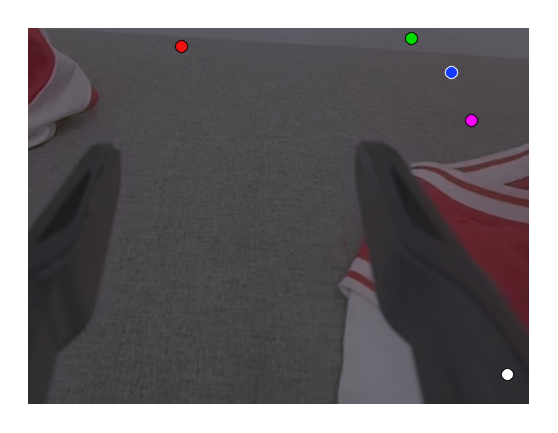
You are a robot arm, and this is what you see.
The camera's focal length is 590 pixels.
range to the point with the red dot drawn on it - 44 cm.
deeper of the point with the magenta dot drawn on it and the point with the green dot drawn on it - The point with the green dot drawn on it.
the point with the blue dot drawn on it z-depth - 43 cm.
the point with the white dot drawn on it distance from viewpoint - 7 cm.
